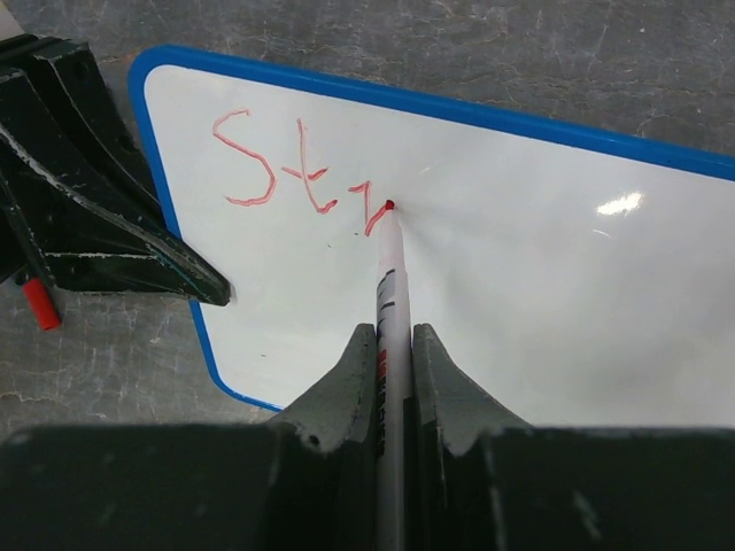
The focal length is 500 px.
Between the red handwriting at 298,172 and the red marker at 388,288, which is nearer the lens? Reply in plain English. Checking the red marker at 388,288 against the red handwriting at 298,172, the one with less depth is the red marker.
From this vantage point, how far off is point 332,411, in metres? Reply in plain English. In camera coordinates, point 332,411 has a depth of 0.083 metres.
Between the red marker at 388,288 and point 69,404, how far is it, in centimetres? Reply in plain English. distance from point 69,404 to the red marker at 388,288 is roughly 31.7 centimetres
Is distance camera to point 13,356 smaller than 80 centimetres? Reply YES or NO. YES
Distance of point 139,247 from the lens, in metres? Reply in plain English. Seen from the camera, point 139,247 lies at a depth of 0.231 metres.
